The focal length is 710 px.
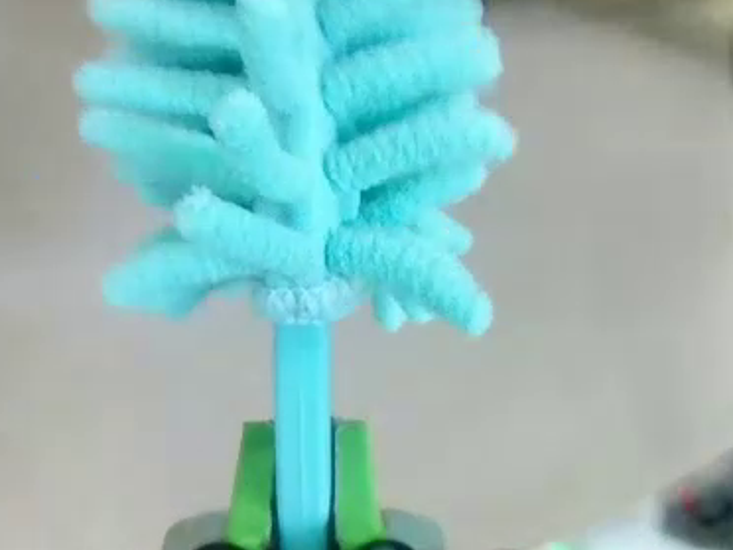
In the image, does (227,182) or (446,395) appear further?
(446,395)

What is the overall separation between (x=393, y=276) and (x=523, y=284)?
40.7 centimetres

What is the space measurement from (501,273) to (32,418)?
1.039 feet

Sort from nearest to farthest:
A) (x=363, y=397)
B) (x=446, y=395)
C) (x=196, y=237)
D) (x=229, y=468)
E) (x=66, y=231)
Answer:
(x=196, y=237) < (x=66, y=231) < (x=229, y=468) < (x=363, y=397) < (x=446, y=395)

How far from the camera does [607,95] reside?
0.55 m

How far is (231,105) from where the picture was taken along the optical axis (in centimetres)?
9.7

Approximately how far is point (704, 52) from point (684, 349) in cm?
29.5

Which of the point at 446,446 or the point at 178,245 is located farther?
the point at 446,446

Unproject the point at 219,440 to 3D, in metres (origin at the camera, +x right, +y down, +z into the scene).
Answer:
(-0.079, 0.090, 0.376)

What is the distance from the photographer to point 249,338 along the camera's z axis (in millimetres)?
379

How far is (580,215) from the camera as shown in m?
0.54

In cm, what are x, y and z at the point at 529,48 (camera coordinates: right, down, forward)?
(11.8, -16.0, 48.5)

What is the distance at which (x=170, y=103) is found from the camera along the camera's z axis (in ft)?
0.34

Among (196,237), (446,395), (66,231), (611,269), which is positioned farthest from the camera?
(611,269)

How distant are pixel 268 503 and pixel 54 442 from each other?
0.25m

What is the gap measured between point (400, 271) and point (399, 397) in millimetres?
345

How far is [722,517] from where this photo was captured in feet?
7.03

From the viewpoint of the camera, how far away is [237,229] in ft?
0.33

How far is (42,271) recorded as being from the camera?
1.018 feet

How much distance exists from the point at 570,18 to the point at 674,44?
16.3 centimetres

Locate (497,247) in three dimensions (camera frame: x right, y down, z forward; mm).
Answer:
(90, -19, 485)

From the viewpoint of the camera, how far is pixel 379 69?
0.11 meters

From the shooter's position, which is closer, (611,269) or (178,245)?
(178,245)
